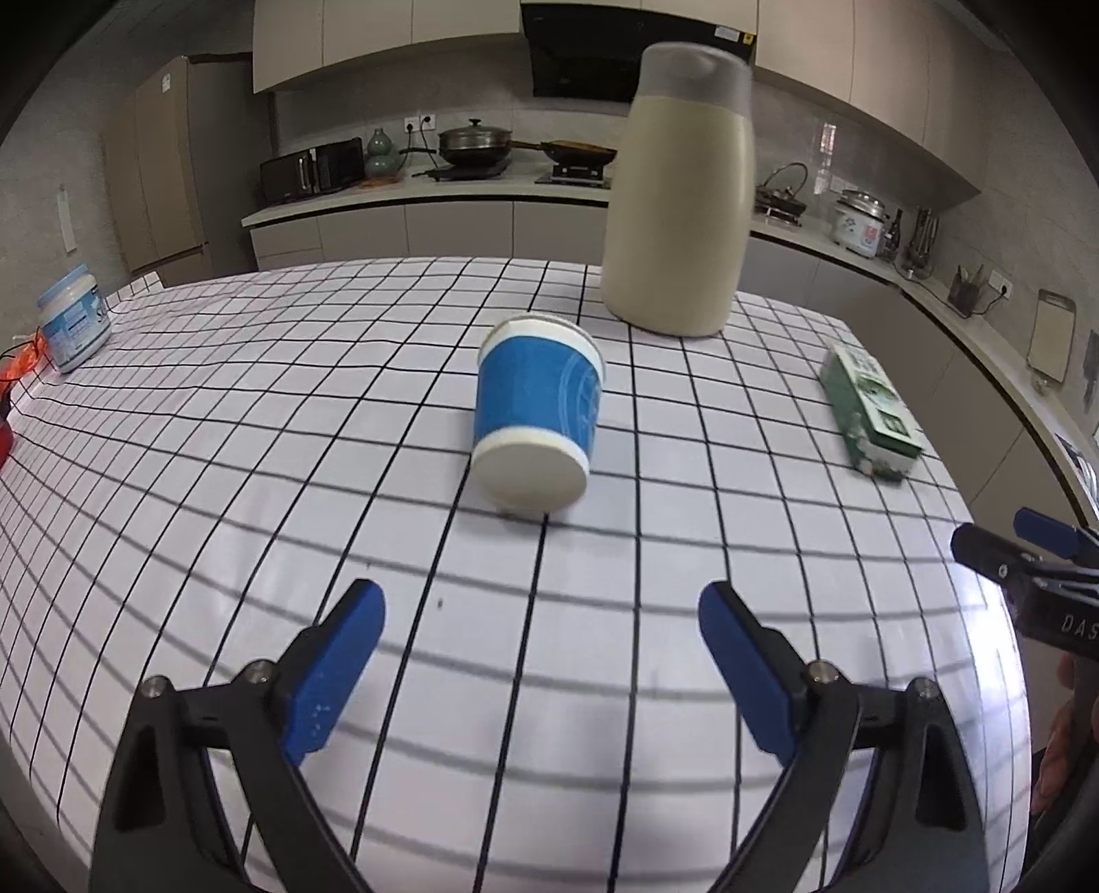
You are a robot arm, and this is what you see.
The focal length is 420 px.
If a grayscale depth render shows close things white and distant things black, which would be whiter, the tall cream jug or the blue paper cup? the blue paper cup
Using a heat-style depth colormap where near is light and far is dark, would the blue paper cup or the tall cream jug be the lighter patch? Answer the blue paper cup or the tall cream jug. the blue paper cup
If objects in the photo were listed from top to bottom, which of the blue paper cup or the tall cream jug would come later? the blue paper cup
